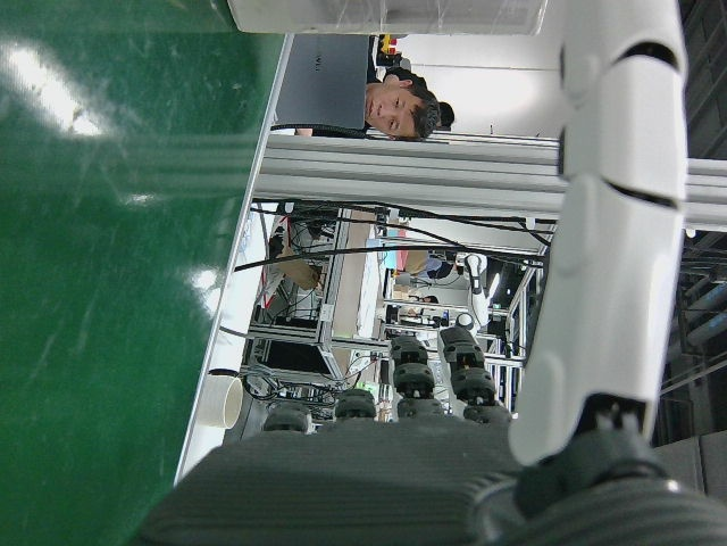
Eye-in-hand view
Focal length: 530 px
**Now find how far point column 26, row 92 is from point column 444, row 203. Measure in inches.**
It comes to 15.1 inches.

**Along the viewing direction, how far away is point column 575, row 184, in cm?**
It's roughly 7.7 centimeters from the lens.

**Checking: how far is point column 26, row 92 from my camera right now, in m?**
Estimated at 0.137 meters.

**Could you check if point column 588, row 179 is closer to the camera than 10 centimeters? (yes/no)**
Yes.

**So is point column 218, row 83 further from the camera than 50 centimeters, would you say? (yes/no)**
No.

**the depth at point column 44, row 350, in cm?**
About 15.9 centimeters.

